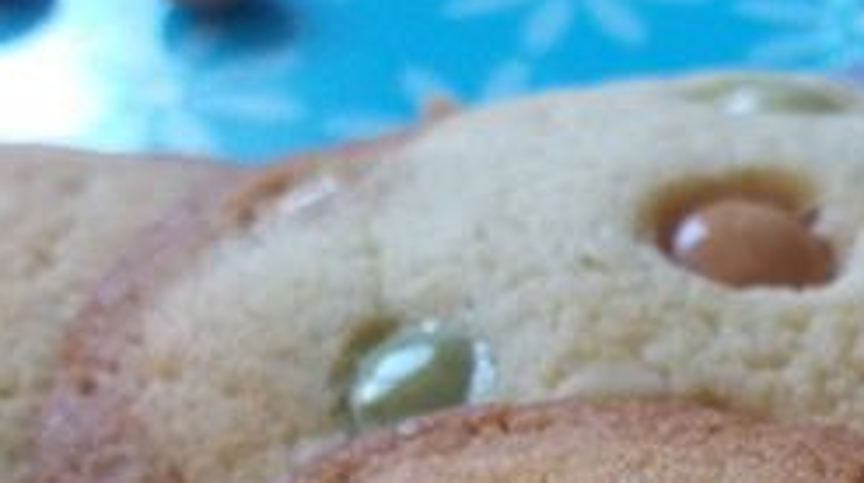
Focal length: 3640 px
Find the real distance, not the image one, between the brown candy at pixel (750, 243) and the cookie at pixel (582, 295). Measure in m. 0.015
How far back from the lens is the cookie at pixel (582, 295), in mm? 279
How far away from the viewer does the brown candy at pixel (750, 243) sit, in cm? 28.6
